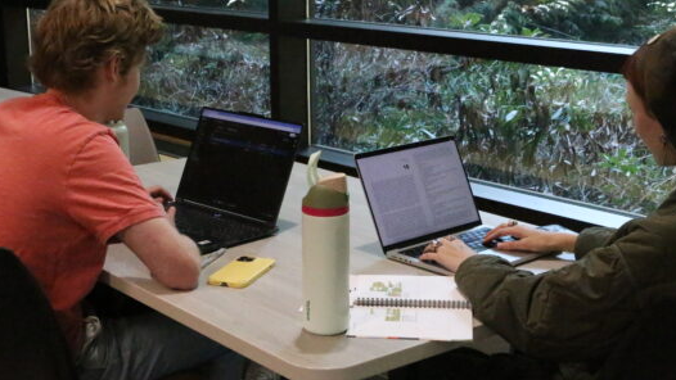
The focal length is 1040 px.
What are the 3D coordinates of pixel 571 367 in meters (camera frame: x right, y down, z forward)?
(0.44, 0.34, 2.00)

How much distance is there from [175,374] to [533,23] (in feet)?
5.92

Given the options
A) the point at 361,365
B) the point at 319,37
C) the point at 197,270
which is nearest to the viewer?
the point at 361,365

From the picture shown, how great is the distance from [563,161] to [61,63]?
1852mm

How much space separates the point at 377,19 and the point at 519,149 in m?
0.78

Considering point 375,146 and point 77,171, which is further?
point 375,146

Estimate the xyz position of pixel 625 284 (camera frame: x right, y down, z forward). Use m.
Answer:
(0.46, 0.15, 1.69)

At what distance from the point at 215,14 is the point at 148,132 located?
1.02 m

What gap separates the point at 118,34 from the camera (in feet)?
6.89

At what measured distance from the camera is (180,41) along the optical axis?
4.79 metres

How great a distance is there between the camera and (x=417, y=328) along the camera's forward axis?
6.03 ft

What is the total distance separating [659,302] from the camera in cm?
151

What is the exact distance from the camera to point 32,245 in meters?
2.02

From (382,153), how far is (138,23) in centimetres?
59

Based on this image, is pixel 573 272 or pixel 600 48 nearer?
pixel 573 272

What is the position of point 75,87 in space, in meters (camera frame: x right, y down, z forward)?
(-0.54, -0.21, 2.12)

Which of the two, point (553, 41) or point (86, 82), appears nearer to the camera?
point (86, 82)

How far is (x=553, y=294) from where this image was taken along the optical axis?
175 centimetres

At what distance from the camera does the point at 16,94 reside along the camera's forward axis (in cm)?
436

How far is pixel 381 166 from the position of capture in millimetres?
2253

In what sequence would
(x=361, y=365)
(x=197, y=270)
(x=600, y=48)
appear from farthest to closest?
(x=600, y=48) → (x=197, y=270) → (x=361, y=365)

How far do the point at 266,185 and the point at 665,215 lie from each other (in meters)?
1.01

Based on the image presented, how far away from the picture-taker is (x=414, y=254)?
2224 millimetres
